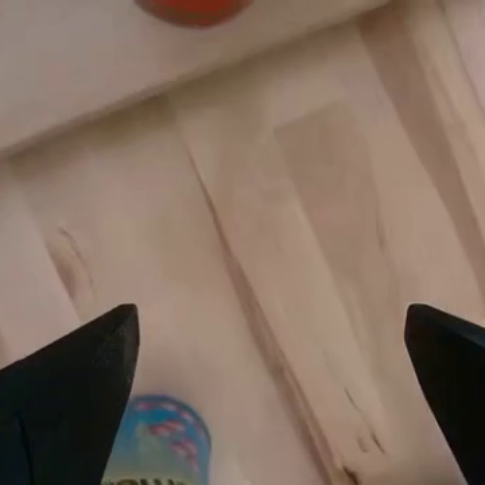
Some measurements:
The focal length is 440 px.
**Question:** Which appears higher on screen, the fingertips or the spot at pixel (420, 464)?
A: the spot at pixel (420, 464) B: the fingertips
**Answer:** B: the fingertips

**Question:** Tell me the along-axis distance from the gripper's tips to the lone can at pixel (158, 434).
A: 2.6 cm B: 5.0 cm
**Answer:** B: 5.0 cm

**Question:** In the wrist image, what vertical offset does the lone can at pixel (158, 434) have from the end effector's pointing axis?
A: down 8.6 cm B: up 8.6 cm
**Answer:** A: down 8.6 cm

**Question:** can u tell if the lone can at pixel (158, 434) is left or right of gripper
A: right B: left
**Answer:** B: left

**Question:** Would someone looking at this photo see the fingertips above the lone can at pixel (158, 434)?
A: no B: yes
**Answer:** B: yes

